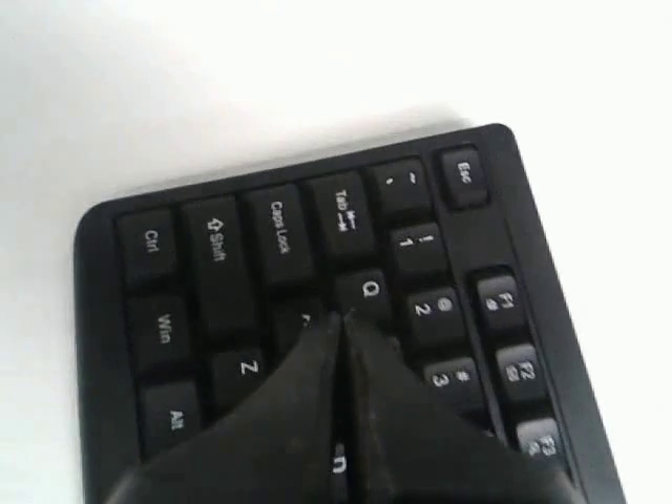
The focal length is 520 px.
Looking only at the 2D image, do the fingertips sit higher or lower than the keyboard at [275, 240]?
lower

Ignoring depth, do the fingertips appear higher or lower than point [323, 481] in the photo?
higher

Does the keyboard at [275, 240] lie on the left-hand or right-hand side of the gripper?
left

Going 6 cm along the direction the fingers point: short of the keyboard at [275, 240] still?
no

